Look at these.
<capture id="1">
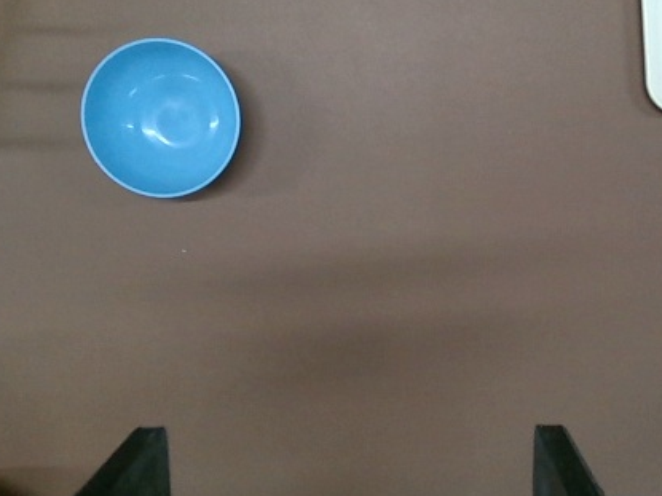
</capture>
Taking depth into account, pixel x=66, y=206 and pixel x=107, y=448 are 243 mm apart.
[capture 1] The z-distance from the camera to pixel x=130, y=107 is 562 mm.
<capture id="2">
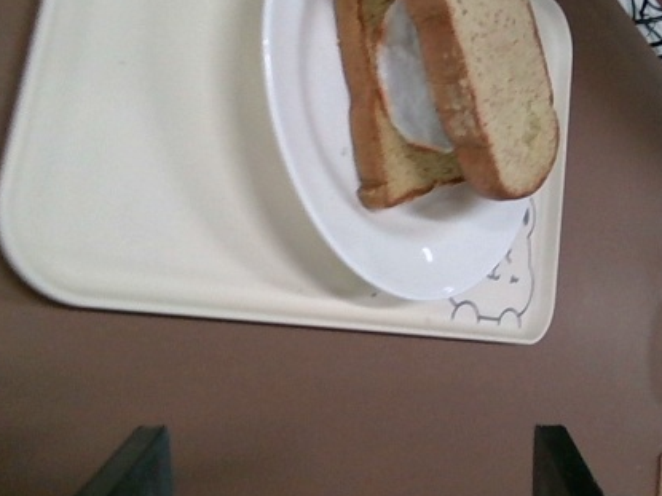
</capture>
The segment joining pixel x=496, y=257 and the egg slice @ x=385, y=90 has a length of 131 mm.
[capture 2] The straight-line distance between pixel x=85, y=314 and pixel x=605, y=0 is 538 mm.
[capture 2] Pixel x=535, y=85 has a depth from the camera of 322 mm.
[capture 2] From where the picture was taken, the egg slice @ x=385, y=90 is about 304 mm away.
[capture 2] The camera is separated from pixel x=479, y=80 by 296 mm.
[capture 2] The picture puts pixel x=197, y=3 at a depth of 253 mm.
